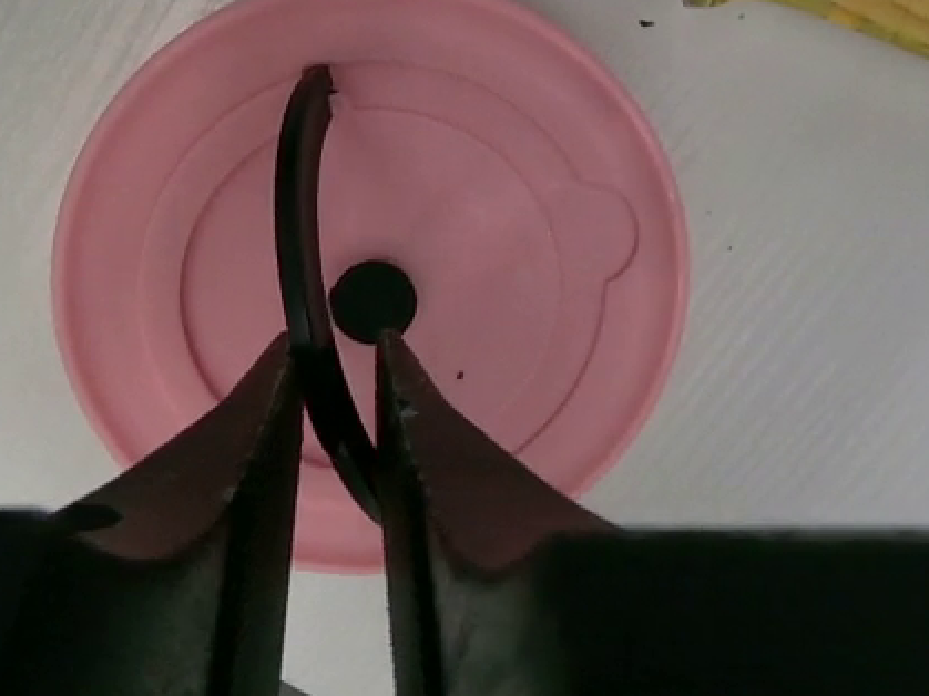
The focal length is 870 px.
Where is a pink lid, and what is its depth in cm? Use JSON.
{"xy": [535, 165], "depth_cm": 16.1}
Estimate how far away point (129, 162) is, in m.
0.158
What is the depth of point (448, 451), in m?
0.093
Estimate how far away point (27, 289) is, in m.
0.182
